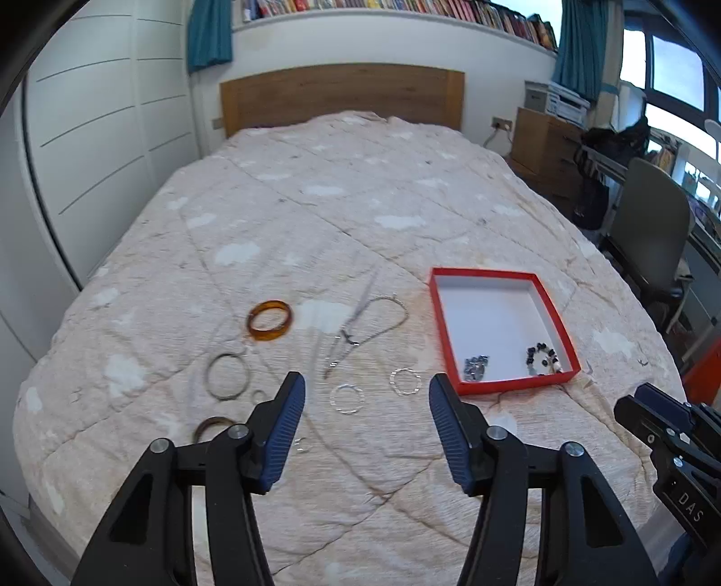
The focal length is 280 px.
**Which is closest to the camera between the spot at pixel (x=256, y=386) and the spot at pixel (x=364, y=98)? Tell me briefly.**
The spot at pixel (x=256, y=386) is closest.

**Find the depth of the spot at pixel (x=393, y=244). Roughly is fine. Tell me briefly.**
I'd estimate 22 inches.

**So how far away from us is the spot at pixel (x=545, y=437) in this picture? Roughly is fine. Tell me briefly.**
Approximately 11 inches.

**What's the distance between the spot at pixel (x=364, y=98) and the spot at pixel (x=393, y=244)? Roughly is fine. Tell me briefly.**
Somewhere around 56 inches.

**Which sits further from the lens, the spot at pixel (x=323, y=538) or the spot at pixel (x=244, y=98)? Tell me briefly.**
the spot at pixel (x=244, y=98)

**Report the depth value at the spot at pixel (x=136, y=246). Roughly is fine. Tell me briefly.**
Roughly 23 inches from the viewpoint.

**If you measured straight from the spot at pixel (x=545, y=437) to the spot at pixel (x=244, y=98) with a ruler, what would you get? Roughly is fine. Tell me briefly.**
82 inches

